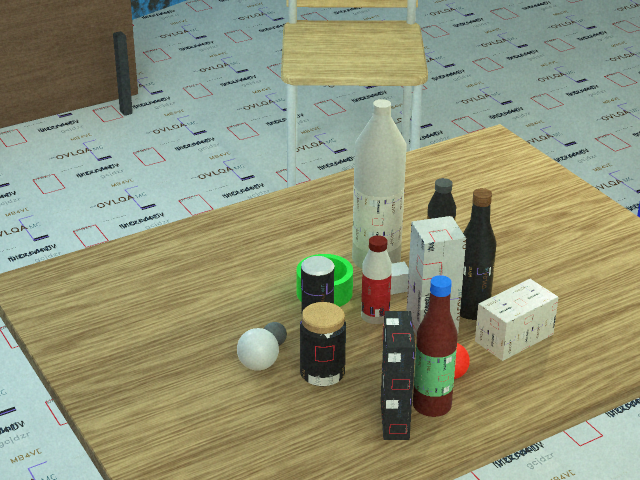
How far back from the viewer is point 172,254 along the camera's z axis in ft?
7.477

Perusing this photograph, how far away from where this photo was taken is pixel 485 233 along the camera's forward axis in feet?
6.693

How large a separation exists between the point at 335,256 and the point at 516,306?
342 millimetres

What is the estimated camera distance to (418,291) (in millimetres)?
2034

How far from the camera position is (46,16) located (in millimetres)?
4298

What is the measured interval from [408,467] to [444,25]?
11.745ft

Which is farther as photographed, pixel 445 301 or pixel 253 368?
pixel 253 368

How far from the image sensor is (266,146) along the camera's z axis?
4323 millimetres

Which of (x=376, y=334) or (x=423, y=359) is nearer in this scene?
(x=423, y=359)

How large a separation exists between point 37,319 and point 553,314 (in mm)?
856

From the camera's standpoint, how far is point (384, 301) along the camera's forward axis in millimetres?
2089

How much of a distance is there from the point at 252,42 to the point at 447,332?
3.346 meters

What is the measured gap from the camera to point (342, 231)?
2346mm

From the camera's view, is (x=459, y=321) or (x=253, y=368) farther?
(x=459, y=321)

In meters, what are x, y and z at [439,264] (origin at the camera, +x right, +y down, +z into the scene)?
(0.189, 0.039, 1.996)

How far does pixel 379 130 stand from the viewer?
2.105 meters

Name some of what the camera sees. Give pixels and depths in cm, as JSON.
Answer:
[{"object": "bottle", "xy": [435, 353], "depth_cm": 185.1}]

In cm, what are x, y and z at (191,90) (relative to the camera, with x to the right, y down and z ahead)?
(-47.5, -55.3, 467.1)
